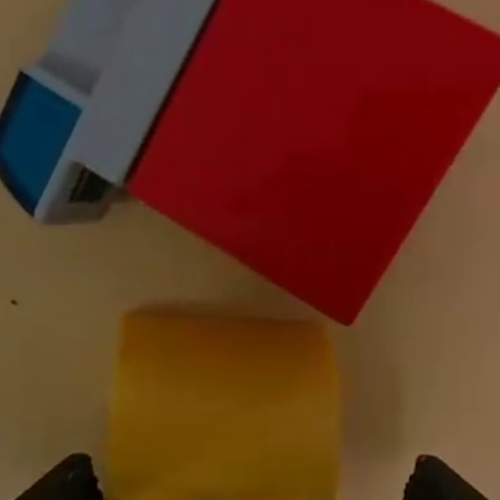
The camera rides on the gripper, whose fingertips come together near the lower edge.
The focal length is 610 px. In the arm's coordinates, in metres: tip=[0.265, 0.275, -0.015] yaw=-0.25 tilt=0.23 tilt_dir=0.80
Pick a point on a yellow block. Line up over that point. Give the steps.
Yellow block: at (227, 405)
Where the gripper would land: (250, 489)
Offset right in the picture ≈ -0.003 m
Offset up in the picture ≈ 0.018 m
Picture right, in the arm's axes = (cos(yaw), sin(yaw)) = (cos(-0.25), sin(-0.25)) = (0.969, -0.247)
Picture up, in the arm's axes = (-sin(yaw), cos(yaw)) = (0.247, 0.969)
Move = offset right × picture right + offset up × picture up = -0.003 × (0.969, -0.247) + 0.018 × (0.247, 0.969) = (0.002, 0.018) m
Goal = tip + move = (0.265, 0.275) + (0.002, 0.018) = (0.267, 0.293) m
Length of the move = √(0.002² + 0.018²) = 0.018 m
Lined up already (within 0.02 m)? 0.018 < 0.02, so yes
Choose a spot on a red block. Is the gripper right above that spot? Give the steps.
Red block: at (328, 107)
Where the gripper would land: (250, 489)
Offset right in the picture ≈ 0.006 m
Offset up in the picture ≈ 0.057 m
Picture right, in the arm's axes = (cos(yaw), sin(yaw)) = (cos(-0.25), sin(-0.25)) = (0.969, -0.247)
Picture up, in the arm's axes = (-sin(yaw), cos(yaw)) = (0.247, 0.969)
Move = offset right × picture right + offset up × picture up = 0.006 × (0.969, -0.247) + 0.057 × (0.247, 0.969) = (0.020, 0.054) m
Goal = tip + move = (0.265, 0.275) + (0.020, 0.054) = (0.285, 0.329) m
Length of the move = √(0.020² + 0.054²) = 0.058 m
Lined up (within 0.02 m)? 0.058 ≥ 0.02, so no
